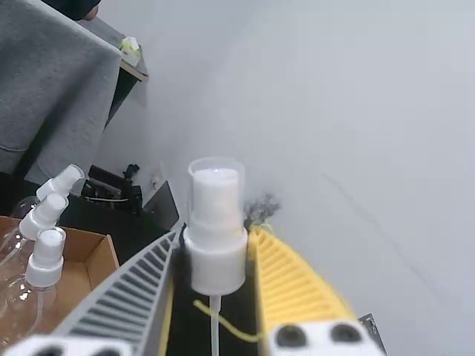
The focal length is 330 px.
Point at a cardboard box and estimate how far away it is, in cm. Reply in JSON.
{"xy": [90, 252], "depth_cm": 43.4}
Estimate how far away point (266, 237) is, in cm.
11.9
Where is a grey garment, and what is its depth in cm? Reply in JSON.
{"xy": [60, 70], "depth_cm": 58.0}
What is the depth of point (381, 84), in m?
0.877
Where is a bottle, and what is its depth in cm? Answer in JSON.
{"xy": [60, 185], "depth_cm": 31.4}
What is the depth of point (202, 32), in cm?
162.6
